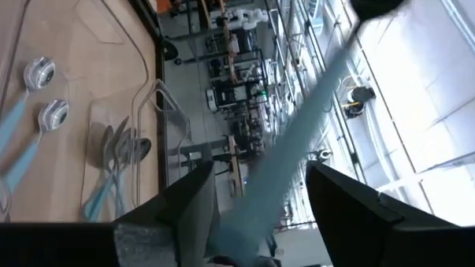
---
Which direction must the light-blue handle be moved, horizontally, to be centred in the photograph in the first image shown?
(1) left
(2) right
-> (2) right
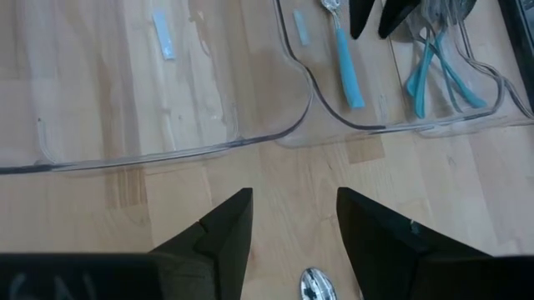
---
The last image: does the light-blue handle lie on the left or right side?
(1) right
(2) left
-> (1) right
